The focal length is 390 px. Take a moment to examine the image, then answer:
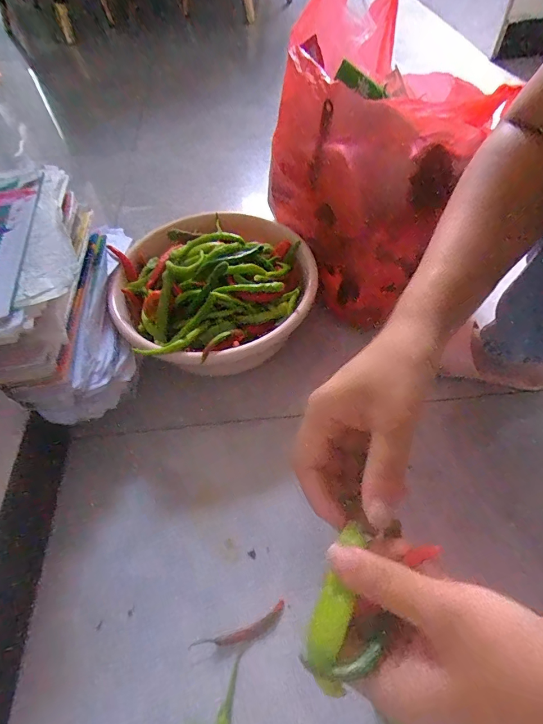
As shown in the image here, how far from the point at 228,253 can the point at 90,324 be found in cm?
20.9

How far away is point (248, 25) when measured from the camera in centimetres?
173.2

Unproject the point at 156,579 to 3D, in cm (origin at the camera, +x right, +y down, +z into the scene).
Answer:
(-13.0, 24.6, 43.6)

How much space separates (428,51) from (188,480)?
1.836 m

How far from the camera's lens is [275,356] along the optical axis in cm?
58.1

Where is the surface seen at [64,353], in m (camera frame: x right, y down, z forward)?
(-0.231, -0.010, 0.429)

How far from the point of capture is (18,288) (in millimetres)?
388

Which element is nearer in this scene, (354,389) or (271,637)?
(354,389)

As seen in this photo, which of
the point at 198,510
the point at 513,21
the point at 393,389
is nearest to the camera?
the point at 393,389

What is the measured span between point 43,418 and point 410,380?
432 millimetres

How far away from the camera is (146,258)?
2.067 feet

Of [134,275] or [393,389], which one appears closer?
[393,389]

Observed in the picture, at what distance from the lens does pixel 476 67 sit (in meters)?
1.604

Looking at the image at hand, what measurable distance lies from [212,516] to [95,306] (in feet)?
1.057

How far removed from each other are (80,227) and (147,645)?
532 mm

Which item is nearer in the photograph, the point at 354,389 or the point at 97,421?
the point at 354,389

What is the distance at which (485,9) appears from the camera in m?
1.418

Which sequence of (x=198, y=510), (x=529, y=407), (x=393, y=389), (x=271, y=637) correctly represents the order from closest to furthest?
(x=393, y=389)
(x=271, y=637)
(x=198, y=510)
(x=529, y=407)

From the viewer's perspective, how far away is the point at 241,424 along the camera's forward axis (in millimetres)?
549

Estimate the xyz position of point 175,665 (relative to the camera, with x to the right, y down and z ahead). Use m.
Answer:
(-0.097, 0.309, 0.392)

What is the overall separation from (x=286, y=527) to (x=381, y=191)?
0.429 metres

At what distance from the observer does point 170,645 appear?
1.317ft

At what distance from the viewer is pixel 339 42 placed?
21.57 inches
